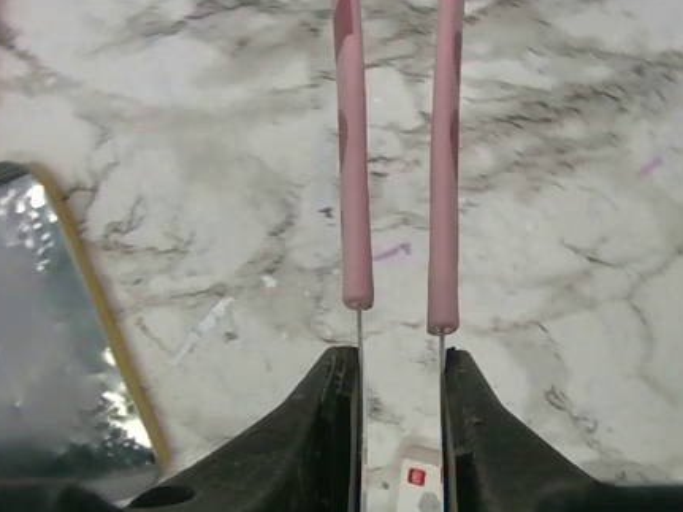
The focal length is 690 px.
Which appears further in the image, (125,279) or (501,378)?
(125,279)

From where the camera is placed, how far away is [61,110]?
0.357 meters

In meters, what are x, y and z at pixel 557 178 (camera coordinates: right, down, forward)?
(0.093, -0.034, 0.289)

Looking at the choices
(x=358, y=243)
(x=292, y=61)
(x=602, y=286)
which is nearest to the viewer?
(x=358, y=243)

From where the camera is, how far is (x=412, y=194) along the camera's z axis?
31.1 centimetres

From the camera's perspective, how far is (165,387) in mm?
374

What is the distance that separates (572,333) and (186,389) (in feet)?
0.658

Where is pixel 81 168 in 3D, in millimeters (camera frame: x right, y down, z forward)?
(-127, -43, 360)

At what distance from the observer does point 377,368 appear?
0.334 metres

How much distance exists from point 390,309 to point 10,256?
0.669 feet

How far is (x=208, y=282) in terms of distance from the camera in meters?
0.352

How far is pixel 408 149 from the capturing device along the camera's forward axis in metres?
0.307

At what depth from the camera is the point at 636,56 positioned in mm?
270

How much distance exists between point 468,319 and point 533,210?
59mm

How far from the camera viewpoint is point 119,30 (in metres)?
0.338

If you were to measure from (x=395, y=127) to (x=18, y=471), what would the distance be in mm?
295

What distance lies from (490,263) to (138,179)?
176 millimetres

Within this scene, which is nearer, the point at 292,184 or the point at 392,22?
the point at 392,22

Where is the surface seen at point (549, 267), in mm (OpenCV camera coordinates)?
(93, 5, 298)

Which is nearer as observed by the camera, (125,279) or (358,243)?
(358,243)

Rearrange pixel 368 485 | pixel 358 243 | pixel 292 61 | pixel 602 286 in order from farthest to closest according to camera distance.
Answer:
pixel 368 485, pixel 292 61, pixel 602 286, pixel 358 243

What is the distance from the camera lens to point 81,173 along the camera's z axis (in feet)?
1.184

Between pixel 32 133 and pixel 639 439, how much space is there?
0.331 meters
